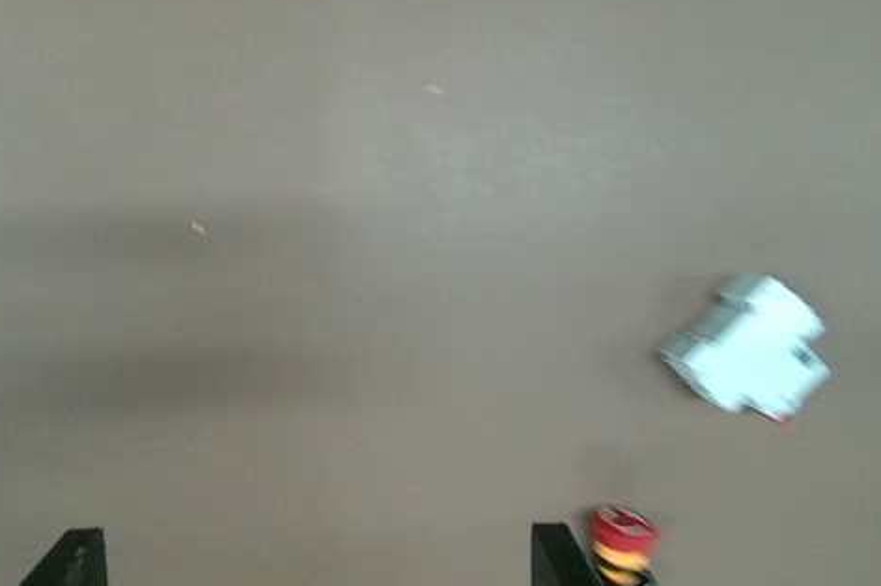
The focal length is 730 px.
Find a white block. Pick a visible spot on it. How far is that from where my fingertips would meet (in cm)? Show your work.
Where the fingertips would meet: at (318, 538), depth ≈ 16.4 cm
White block: at (743, 346), depth ≈ 43.1 cm
Forward = object depth - fingertip depth = 43.1 - 16.4 = 26.7 cm
Right of the fingertips ≈ 23.8 cm
Down from the fingertips ≈ -1.7 cm
Straight-line distance = √(forward² + right² + down²) = √(26.7² + 23.8² + (-1.7)²) = 35.8 cm
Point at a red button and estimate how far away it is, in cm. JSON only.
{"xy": [622, 538], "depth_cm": 44.8}
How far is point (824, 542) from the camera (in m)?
0.484
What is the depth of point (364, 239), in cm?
45.1
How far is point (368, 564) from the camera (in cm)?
47.3
